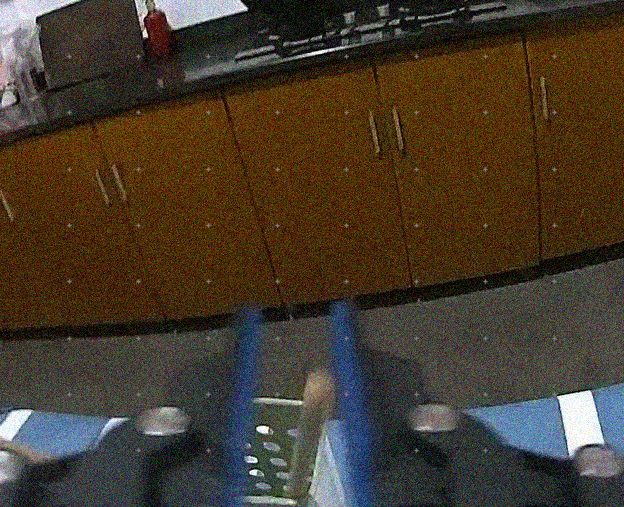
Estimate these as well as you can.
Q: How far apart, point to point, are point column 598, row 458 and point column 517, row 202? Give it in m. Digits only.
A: 1.42
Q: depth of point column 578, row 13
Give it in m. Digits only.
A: 1.11
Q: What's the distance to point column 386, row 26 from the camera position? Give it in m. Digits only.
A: 1.26
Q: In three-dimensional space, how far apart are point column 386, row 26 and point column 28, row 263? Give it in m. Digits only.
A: 1.31
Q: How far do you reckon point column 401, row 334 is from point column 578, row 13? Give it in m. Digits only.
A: 0.95
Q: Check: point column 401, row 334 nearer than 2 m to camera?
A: Yes
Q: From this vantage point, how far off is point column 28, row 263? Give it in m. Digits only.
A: 1.61
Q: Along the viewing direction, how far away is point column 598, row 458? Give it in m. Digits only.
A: 0.07
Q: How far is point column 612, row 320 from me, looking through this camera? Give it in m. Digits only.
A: 1.27
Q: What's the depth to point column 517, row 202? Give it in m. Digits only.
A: 1.39
